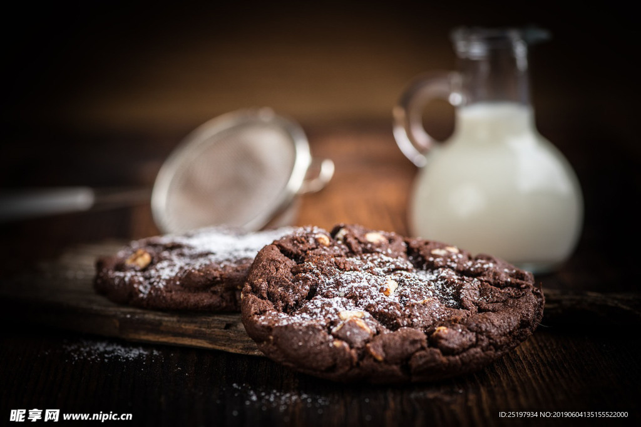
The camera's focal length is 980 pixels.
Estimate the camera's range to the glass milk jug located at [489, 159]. 14.7 inches
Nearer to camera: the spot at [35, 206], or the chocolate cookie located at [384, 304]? The chocolate cookie located at [384, 304]
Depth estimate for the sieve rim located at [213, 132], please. 18.4 inches
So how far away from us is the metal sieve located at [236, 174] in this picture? 17.6 inches
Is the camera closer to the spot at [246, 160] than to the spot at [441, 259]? No
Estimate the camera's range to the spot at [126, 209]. 20.0 inches
